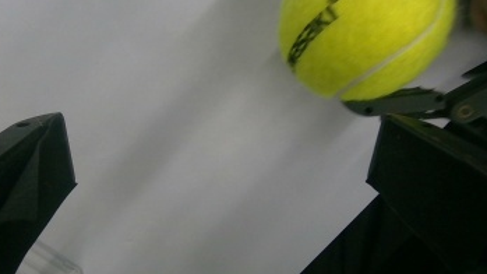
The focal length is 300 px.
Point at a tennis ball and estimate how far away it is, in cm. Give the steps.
Pixel: (367, 32)
Opposite edges: (279, 38), (447, 38)
Apparent size = 447 - 279 = 168 px
Actual size ≈ 6.5 cm
Depth = focal length × actual size / apparent size = 300 × 6.5 / 168 = 11.6 cm
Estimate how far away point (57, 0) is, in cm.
17.5
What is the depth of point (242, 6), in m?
0.186
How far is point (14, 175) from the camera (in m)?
0.064
